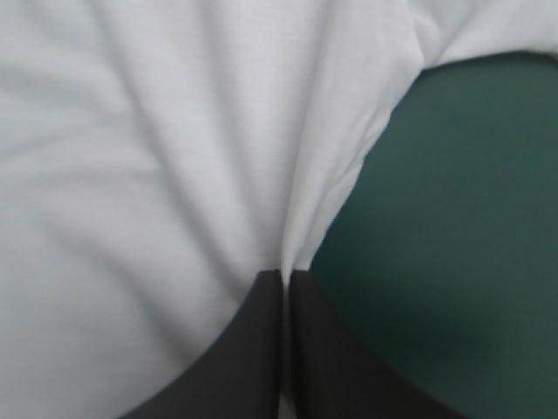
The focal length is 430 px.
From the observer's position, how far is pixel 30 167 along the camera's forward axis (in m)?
0.149

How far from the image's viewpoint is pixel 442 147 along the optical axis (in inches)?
5.54

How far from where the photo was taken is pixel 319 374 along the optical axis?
71 mm

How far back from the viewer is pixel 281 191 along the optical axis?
14.2cm

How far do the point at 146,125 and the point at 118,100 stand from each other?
0.044 ft

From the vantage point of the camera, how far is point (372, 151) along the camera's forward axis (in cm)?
14.3

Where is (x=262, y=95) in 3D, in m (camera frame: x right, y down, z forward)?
(-0.005, -0.032, 0.145)

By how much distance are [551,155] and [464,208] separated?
0.031 m

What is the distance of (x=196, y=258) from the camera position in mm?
142

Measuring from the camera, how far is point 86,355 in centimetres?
14.4

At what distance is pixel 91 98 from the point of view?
148 millimetres

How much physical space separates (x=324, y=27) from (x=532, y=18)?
0.215ft

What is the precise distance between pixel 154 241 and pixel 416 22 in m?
0.111

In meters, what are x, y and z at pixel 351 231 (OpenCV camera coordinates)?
(0.024, 0.014, 0.141)

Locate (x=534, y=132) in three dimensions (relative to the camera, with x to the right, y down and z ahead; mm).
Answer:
(81, -18, 138)

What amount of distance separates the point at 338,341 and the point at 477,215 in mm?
79

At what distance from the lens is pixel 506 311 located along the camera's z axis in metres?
0.137

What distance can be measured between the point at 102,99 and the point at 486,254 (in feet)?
0.447
